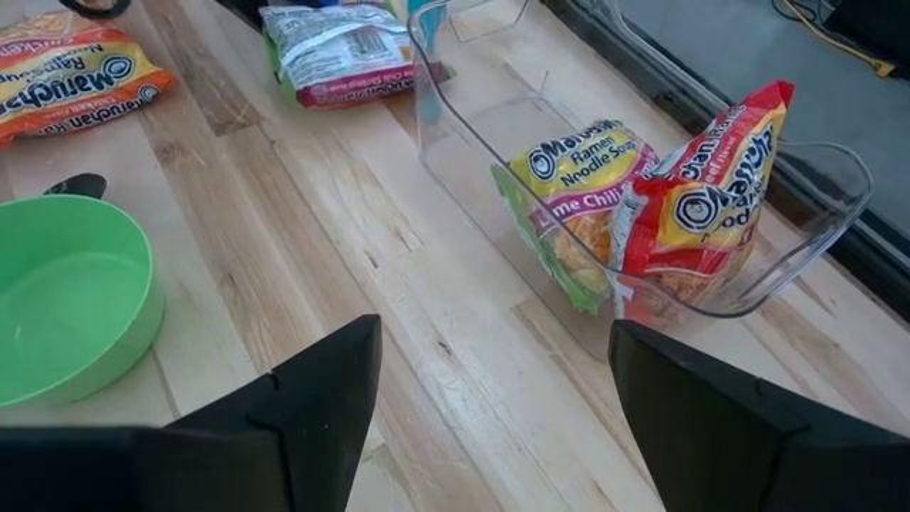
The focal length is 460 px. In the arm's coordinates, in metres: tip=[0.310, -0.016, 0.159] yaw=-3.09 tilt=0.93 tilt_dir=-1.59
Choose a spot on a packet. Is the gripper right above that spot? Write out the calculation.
Packet: at (80, 77)
Where the gripper would land: (444, 460)
Gap right in the image ≈ -0.271 m
Gap up in the image ≈ 0.245 m
Image right, in the arm's axes = (cos(yaw), sin(yaw)) = (cos(-3.09), sin(-3.09)) = (-0.999, -0.052)
Image up, in the arm's axes = (-sin(yaw), cos(yaw)) = (0.052, -0.999)
Move = gap right · image right + gap up · image up = -0.271 · (-0.999, -0.052) + 0.245 · (0.052, -0.999) = (0.283, -0.231) m
New position = tip + move = (0.310, -0.016) + (0.283, -0.231) = (0.593, -0.247) m
Distance to move = √(0.283² + (-0.231)²) = 0.365 m
Lined up (within 0.02 m)? 0.365 ≥ 0.02, so no
